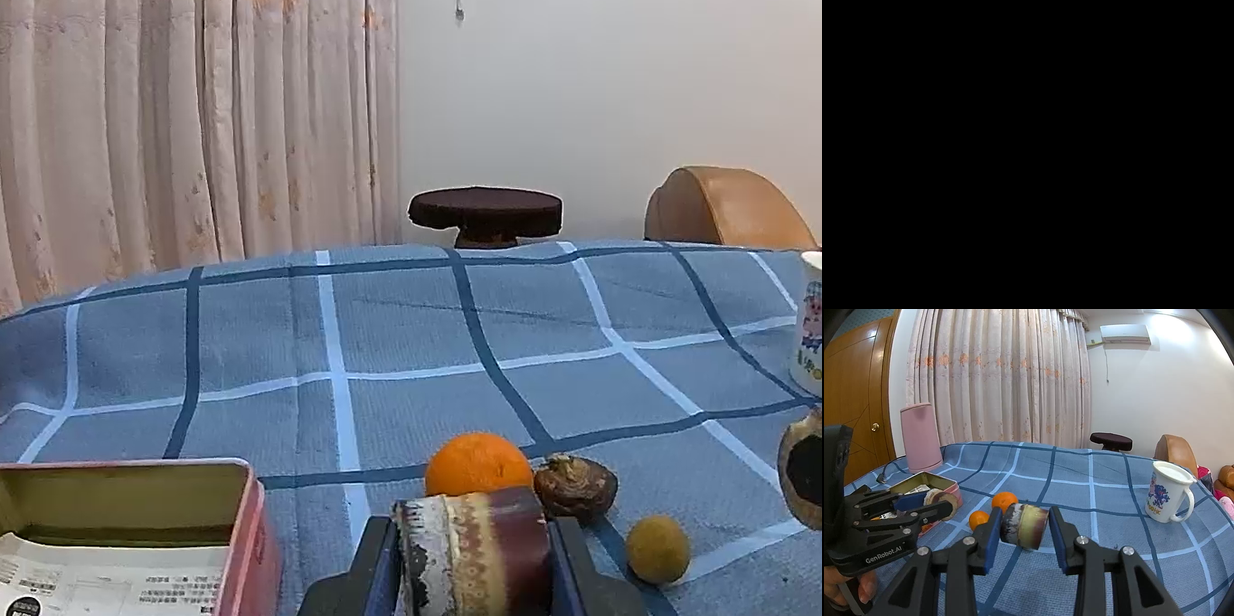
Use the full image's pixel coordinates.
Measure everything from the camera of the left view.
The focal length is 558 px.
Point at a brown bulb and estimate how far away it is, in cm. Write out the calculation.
Position in the image: (576, 484)
Opposite edges: (533, 478), (615, 500)
Size in the image = √((615 - 533)² + (500 - 478)²) = 85 px
True size ≈ 3.8 cm
Depth = focal length · true size / size in the image = 558 · 3.8 / 85 = 24.9 cm
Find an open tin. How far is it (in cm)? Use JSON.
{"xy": [8, 481], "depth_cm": 19.3}
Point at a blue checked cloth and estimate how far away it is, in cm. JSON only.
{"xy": [480, 356], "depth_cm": 39.4}
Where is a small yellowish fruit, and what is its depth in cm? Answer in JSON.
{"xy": [657, 550], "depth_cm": 20.5}
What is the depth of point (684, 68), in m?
2.08
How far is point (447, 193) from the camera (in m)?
2.24
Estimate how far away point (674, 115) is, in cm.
219.3
